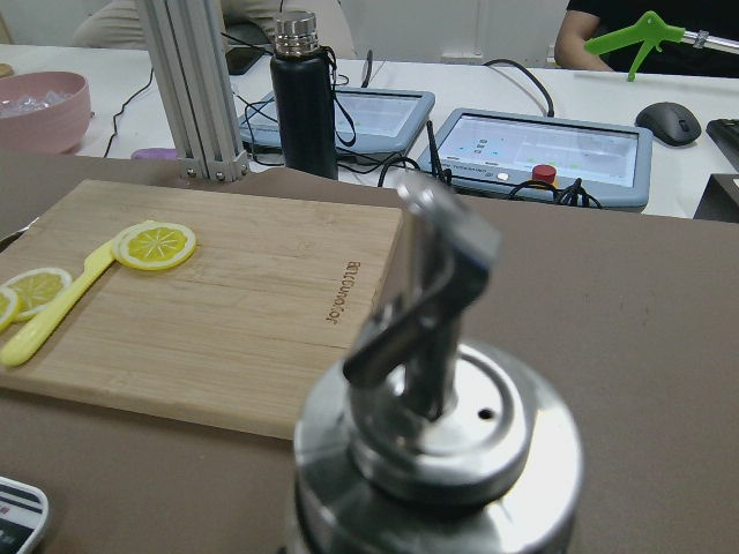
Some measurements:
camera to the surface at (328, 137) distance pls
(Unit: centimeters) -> That's 67.7 cm.
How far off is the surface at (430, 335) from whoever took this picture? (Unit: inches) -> Around 5.9 in.
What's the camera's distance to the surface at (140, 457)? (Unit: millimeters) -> I'd say 313 mm.
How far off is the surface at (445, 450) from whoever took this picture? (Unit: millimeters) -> Roughly 159 mm from the viewpoint.
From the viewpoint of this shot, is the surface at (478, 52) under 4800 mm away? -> yep
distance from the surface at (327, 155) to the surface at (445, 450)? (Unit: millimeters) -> That's roughly 573 mm.
